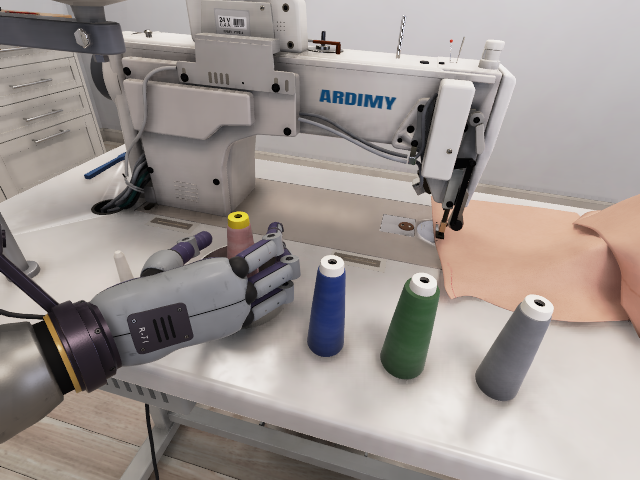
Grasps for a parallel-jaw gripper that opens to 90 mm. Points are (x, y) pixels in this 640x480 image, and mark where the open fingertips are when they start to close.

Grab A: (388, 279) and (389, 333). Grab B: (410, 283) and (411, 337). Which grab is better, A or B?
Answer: B

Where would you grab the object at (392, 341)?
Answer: [[382, 302], [451, 312]]

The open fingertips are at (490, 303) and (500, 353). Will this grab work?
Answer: No

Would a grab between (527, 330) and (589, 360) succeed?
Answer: No

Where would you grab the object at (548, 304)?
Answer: [[494, 317], [556, 349]]

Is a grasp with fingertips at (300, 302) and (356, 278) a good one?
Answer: Yes

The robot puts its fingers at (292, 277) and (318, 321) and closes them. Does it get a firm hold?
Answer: No

